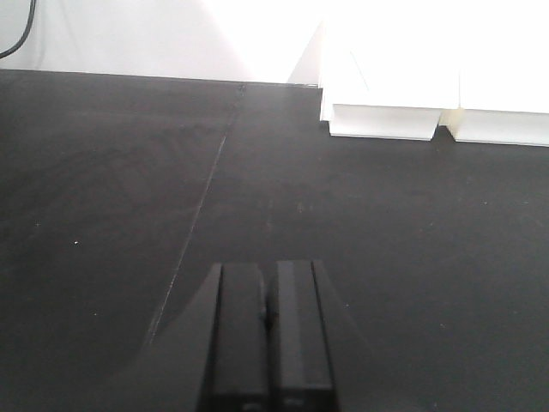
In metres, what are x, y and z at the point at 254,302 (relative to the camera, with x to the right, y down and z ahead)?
(-0.003, 0.026, 0.096)

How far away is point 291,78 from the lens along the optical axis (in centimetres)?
72.4

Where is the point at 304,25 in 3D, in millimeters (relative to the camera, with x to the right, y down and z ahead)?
(62, -258, 683)

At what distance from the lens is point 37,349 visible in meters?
0.277

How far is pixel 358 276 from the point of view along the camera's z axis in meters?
0.336

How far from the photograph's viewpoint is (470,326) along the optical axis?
0.978ft

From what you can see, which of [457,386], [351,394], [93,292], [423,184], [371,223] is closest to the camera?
[351,394]

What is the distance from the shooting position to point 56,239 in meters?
0.368

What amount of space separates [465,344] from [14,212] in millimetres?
393

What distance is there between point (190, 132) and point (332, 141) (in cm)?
18.4

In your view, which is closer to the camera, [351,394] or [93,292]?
[351,394]

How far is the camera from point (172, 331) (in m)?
0.085

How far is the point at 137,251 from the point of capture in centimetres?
35.7

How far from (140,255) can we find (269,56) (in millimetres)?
467

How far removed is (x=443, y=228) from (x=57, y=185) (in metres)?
0.380

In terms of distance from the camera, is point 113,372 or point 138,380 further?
point 113,372

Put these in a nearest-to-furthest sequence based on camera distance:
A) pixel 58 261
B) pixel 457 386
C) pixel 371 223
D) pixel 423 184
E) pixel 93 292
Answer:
1. pixel 457 386
2. pixel 93 292
3. pixel 58 261
4. pixel 371 223
5. pixel 423 184

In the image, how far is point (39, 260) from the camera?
13.64 inches

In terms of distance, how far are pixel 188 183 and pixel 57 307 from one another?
0.181m

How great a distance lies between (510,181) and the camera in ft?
1.532

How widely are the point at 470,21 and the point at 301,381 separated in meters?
0.723

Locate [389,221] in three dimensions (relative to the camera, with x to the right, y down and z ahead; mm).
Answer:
(116, 33, 397)

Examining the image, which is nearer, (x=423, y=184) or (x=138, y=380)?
(x=138, y=380)
